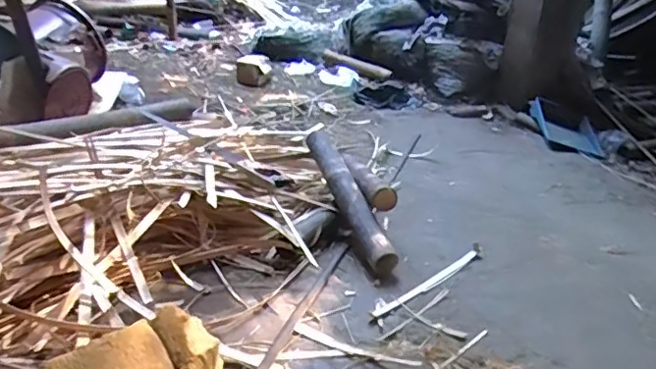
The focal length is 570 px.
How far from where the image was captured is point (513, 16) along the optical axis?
8.757 ft

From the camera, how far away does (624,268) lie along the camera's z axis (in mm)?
1529

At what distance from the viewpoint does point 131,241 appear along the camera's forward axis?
52.50 inches

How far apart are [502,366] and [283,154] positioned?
97.7 cm

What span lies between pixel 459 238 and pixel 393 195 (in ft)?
0.885

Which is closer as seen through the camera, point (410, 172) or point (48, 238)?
point (48, 238)

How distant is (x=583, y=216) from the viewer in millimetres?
1845

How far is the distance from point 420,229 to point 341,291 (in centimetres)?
40.1

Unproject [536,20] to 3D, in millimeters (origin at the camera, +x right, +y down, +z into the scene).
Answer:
(930, -733, 2536)

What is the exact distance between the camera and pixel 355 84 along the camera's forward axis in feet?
9.463

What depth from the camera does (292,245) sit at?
146.2 centimetres

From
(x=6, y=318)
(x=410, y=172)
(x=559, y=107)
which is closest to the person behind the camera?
(x=6, y=318)

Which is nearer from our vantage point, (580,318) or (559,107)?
(580,318)

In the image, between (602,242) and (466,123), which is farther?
(466,123)

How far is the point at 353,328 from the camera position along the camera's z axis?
1.253m

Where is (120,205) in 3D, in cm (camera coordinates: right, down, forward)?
(-49.3, 5.0, 135.1)

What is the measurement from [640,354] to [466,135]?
4.505ft

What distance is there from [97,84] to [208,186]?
1068mm

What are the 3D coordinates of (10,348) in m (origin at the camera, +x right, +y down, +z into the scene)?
(-0.618, 0.320, 1.107)

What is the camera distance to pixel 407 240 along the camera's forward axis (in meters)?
1.606

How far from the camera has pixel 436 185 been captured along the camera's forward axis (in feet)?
6.457

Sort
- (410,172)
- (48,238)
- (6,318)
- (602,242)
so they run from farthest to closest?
(410,172) → (602,242) → (48,238) → (6,318)

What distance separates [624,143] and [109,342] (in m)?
2.203
